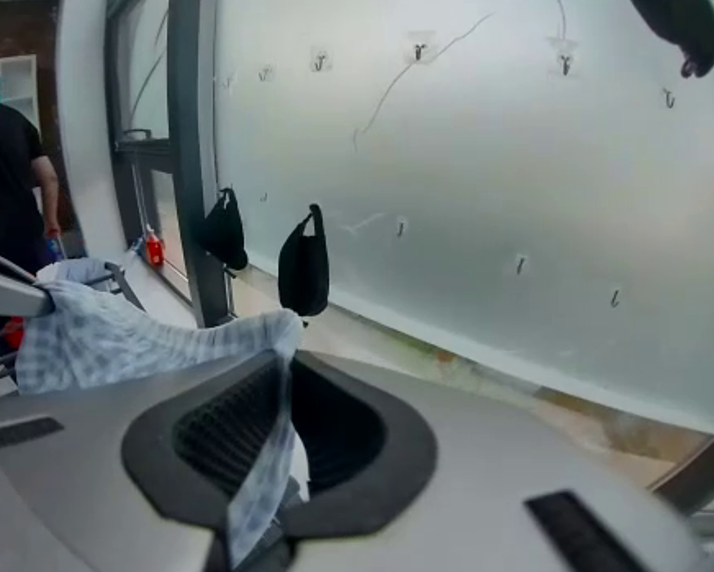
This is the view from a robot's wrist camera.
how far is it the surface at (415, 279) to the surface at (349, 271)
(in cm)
14.4 cm.

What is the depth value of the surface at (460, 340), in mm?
515 mm.

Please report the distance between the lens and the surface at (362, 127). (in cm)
39.9 cm.

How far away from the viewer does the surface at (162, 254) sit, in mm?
1081 mm.

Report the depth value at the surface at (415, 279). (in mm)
500 mm.

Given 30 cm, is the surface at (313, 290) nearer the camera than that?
No.

